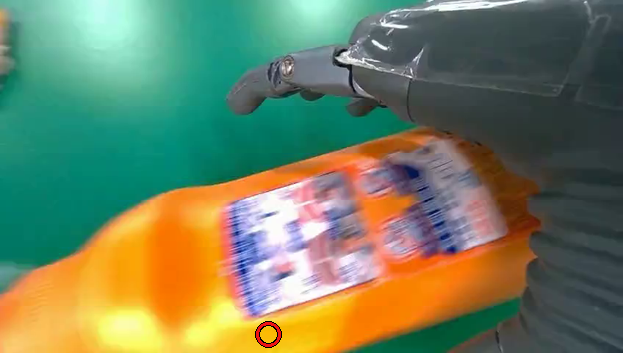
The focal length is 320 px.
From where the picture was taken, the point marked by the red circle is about 11 centimetres away.
